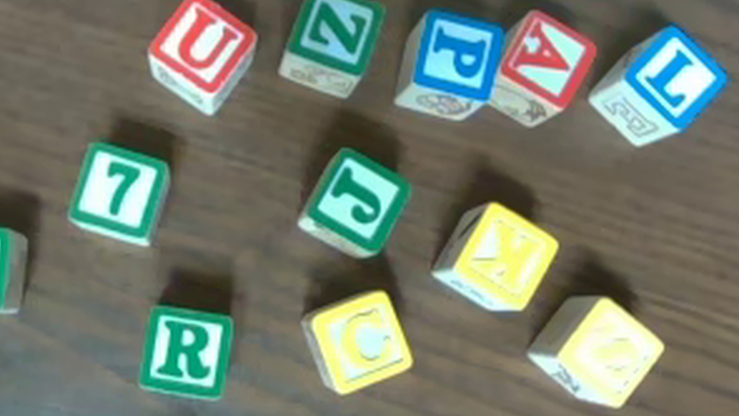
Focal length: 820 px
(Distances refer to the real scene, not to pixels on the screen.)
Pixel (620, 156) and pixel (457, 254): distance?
about 9.1 cm
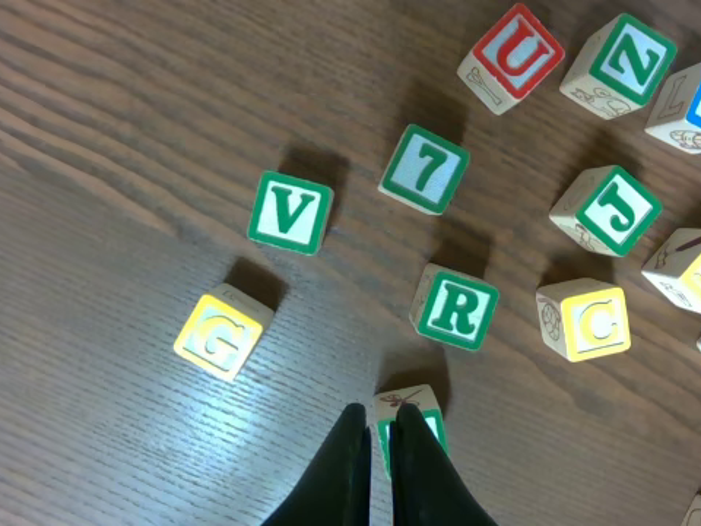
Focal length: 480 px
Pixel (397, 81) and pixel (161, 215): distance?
about 13.0 cm
